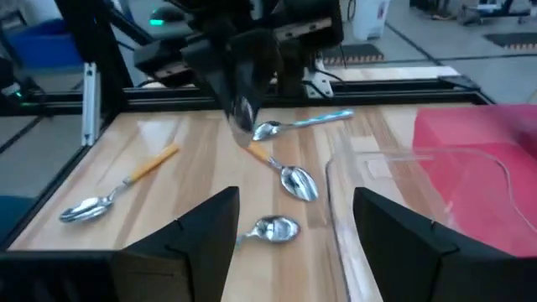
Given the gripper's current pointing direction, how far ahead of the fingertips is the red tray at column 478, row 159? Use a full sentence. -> The approach-axis offset between the TCP and the red tray at column 478, row 159 is 28.8 centimetres.
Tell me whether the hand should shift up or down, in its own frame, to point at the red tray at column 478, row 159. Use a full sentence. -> In the gripper frame, pointing straight at the red tray at column 478, row 159 requires the gripper to move down.
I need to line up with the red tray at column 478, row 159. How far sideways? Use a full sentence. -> In the left-right direction, the red tray at column 478, row 159 is displaced from the claw by 30.6 centimetres to the right.
